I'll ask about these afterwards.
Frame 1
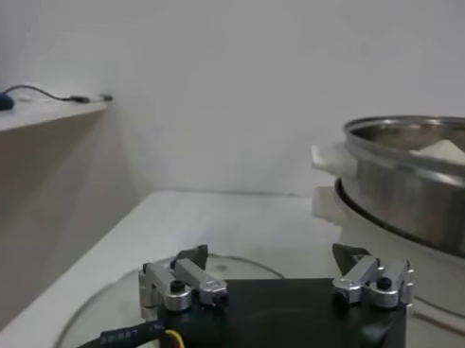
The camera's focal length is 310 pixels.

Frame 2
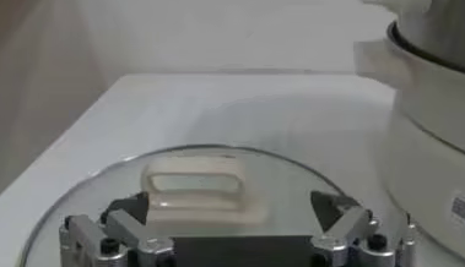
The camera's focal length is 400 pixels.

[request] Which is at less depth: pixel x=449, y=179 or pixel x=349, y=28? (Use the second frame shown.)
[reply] Pixel x=449, y=179
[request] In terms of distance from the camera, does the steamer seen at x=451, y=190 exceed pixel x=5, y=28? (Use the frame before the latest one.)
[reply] No
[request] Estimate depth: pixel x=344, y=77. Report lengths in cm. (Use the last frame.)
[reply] 66.9 cm
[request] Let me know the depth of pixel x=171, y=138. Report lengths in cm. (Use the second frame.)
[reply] 50.5 cm
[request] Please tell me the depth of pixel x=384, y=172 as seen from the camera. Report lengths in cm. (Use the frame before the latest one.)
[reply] 26.4 cm
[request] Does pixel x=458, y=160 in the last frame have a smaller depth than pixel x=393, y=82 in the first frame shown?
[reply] Yes
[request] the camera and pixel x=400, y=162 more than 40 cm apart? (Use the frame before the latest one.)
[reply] No
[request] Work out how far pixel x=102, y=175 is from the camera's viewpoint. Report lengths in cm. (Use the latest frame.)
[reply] 43.3 cm
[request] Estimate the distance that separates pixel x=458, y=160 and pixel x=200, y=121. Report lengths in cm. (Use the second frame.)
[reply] 32.6 cm
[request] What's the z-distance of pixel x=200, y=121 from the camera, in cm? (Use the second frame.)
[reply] 54.4 cm
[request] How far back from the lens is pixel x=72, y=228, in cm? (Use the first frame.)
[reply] 84.8 cm
